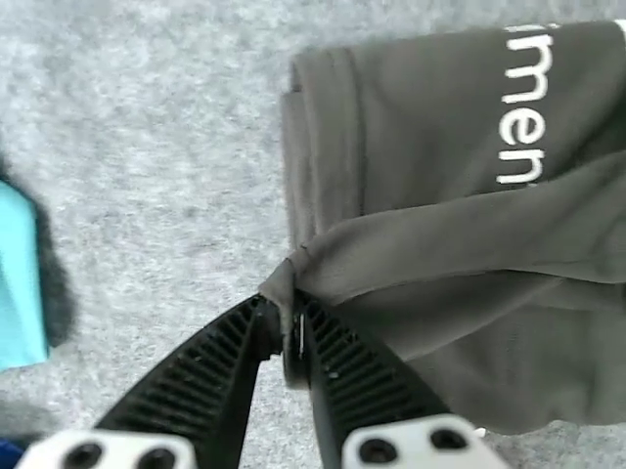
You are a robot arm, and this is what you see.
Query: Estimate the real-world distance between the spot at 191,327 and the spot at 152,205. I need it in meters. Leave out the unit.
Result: 0.053
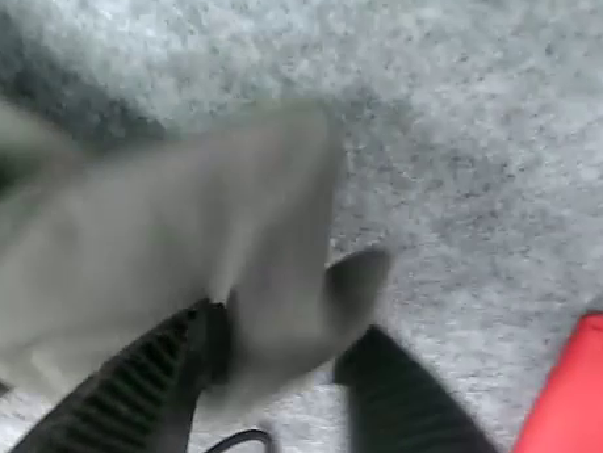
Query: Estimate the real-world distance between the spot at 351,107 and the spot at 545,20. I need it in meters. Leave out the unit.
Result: 0.040
